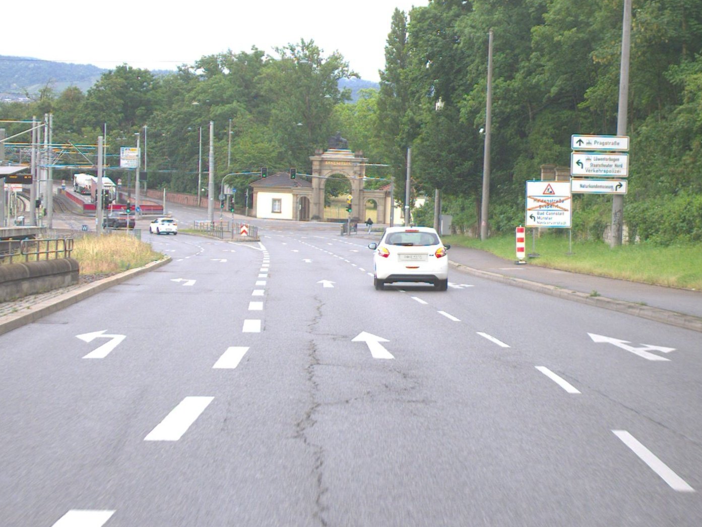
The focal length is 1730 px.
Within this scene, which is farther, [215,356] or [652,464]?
[215,356]

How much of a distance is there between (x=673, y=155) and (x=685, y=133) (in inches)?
92.9

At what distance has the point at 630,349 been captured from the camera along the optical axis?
2009 centimetres

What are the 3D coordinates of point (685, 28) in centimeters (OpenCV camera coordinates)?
(1262, -878, 6482)

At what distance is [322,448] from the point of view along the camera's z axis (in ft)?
38.1

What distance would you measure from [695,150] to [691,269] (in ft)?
84.7

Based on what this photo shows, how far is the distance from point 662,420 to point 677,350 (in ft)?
22.5

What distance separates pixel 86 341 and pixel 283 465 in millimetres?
10565

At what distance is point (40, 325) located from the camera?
23.5 m

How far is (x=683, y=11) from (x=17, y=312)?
4530 cm

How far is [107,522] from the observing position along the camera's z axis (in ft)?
28.3

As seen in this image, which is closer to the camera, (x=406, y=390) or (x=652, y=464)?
(x=652, y=464)

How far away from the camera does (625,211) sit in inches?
2775

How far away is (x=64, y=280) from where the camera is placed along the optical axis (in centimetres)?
3316

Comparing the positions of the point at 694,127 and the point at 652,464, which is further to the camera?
the point at 694,127

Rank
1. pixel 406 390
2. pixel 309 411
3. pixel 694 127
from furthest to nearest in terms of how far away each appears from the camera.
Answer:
pixel 694 127
pixel 406 390
pixel 309 411

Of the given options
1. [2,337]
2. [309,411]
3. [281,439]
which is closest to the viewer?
[281,439]

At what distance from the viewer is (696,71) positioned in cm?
6375

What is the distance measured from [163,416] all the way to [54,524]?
4777 mm

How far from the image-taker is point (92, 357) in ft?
61.0

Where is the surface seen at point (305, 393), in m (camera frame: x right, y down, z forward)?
(-0.41, 1.13, 15.20)

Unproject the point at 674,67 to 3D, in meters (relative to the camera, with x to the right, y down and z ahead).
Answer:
(13.86, -8.32, 73.72)

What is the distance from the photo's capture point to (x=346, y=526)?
8.73m
